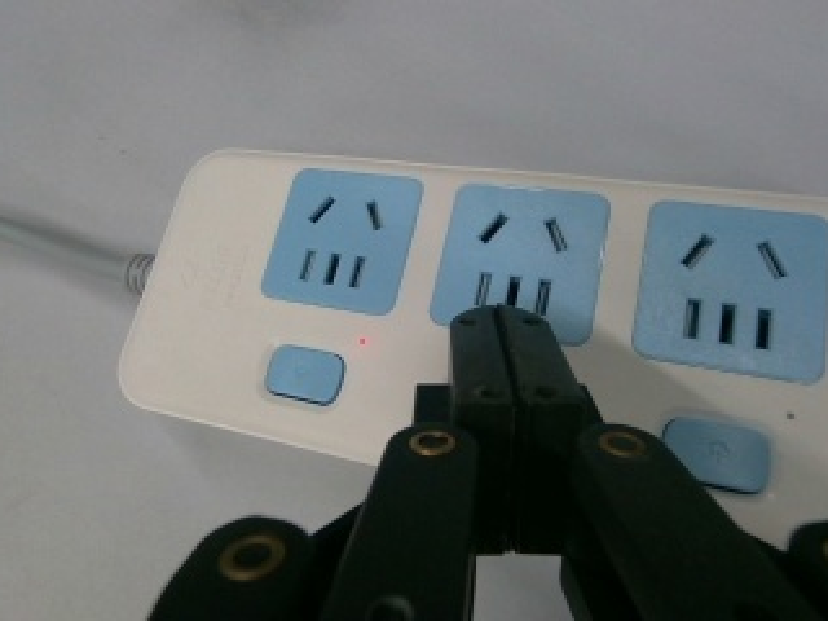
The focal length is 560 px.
Input: Find the small blue button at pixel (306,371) in the camera frame (x right, y down, z forward) and report its coordinates in centimetres.
Output: (-2.8, 1.3, 12.4)
Input: Camera-frame coordinates of the power strip (x right, y down, z forward), in centimetres?
Output: (5.6, -0.2, 10.8)
